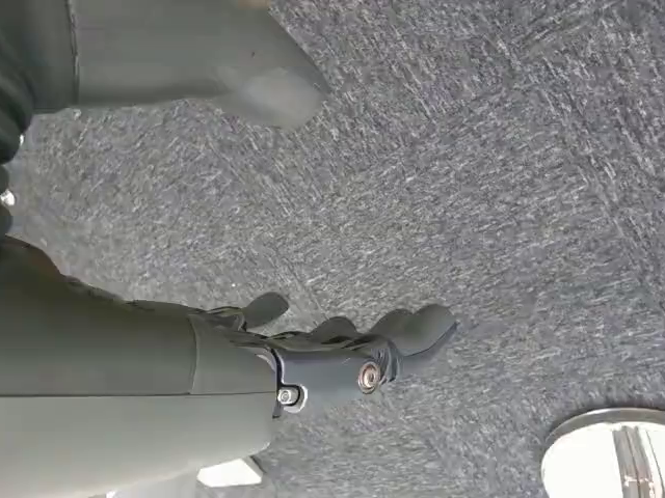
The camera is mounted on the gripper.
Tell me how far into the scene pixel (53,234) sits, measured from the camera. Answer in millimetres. approx. 1134 millimetres
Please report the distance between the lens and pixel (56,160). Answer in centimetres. approx. 99.8 centimetres
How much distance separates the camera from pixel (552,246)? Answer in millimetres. approx. 660 millimetres
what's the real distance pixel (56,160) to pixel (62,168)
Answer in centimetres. approx. 2.2 centimetres
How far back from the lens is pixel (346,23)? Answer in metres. approx. 0.626 metres
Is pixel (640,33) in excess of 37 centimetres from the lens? yes
